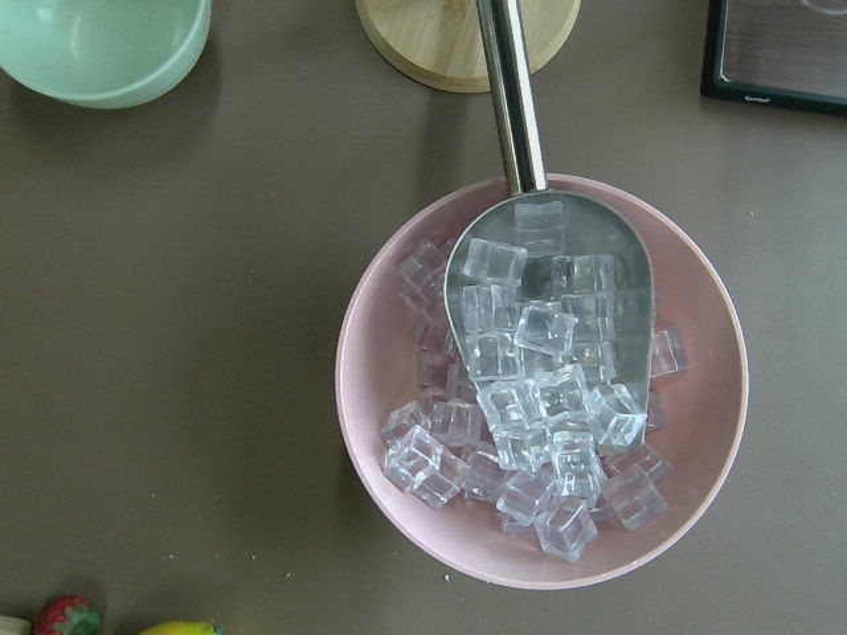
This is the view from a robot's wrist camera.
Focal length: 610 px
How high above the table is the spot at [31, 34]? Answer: Its height is 3.0 cm.
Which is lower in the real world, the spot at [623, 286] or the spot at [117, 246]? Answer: The spot at [117, 246] is lower.
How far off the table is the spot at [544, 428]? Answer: It's 8.7 cm up.
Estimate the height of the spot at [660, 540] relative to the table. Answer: It's 9.4 cm up.
